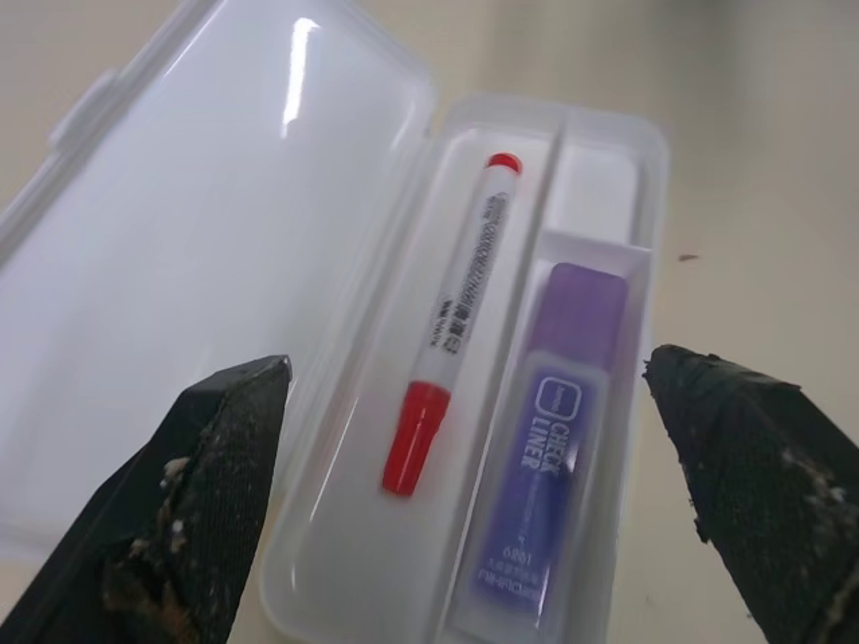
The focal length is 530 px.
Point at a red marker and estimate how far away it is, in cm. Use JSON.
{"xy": [454, 311], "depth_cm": 18.2}
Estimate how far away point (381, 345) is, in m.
0.178
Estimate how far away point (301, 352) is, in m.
0.171
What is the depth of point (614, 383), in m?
0.173
